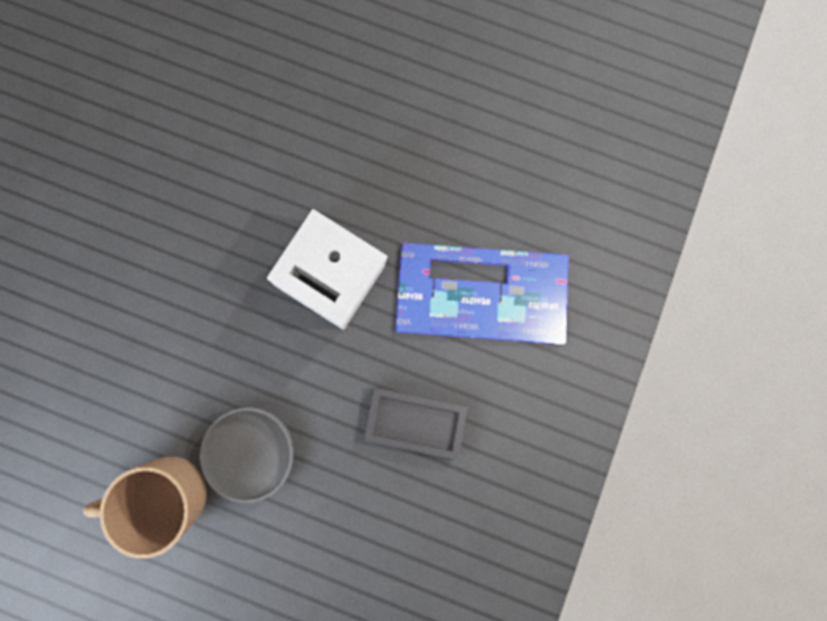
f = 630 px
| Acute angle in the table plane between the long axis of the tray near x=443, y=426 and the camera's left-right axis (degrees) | 11 |
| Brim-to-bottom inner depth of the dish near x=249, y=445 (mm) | 15 |
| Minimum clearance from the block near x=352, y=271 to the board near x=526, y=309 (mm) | 19 |
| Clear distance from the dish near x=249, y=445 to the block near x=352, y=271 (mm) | 119 |
